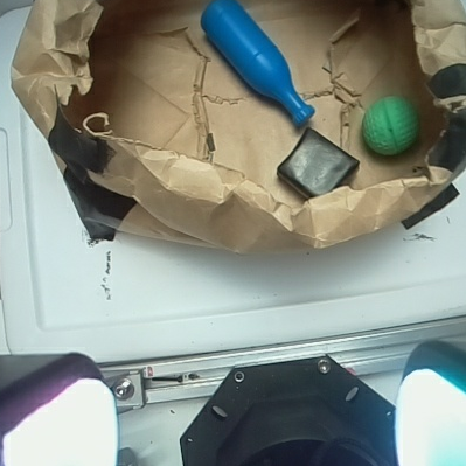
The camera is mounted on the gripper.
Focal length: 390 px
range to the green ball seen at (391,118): 26.5 centimetres
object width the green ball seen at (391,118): 3.9 centimetres
